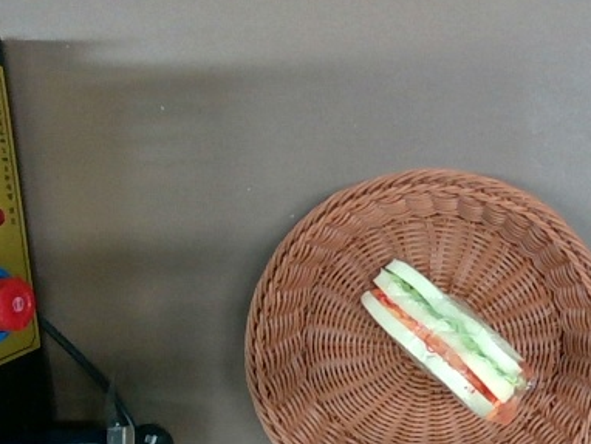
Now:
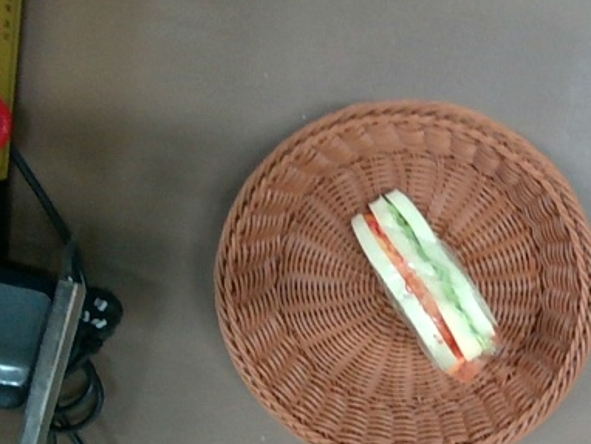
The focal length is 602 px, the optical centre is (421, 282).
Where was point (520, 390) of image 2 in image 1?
[566, 415]
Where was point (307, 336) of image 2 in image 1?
[349, 418]
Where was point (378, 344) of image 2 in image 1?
[417, 407]
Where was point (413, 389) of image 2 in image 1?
[463, 441]
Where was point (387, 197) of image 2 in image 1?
[388, 268]
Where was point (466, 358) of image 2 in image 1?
[501, 400]
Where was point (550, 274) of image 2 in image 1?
[561, 297]
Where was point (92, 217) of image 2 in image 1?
[124, 360]
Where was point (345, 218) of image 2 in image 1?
[355, 298]
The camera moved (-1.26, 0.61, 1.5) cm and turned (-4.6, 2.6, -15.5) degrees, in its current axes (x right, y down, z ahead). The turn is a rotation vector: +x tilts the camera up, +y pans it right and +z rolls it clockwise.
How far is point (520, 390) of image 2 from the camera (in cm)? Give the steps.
Match in image 1: (566, 415)
Lens distortion: small
Without the rotation = (566, 415) rotated by (4.6, -2.6, 15.5) degrees = (502, 394)
Parallax in x = 502 - 520 = -18 px
Pixels from centre = 502 - 421 = 81 px
Depth = (focal length * move right - pixels from centre * move ahead) / parallax = (602 * (-1.26) - 81 * 1.5) / (-18) = (-758.52 - 121.5) / (-18) = -880.02 / (-18) = 48.9 cm
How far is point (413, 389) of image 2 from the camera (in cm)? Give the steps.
Match in image 1: (463, 441)
Lens distortion: small
Without the rotation = (463, 441) rotated by (4.6, -2.6, 15.5) degrees = (399, 392)
Parallax in x = 399 - 413 = -14 px
Pixels from centre = 399 - 421 = -22 px
Depth = (focal length * move right - pixels from centre * move ahead) / parallax = (602 * (-1.26) - (-22) * 1.5) / (-14) = (-758.52 - (-33)) / (-14) = -725.52 / (-14) = 51.8 cm
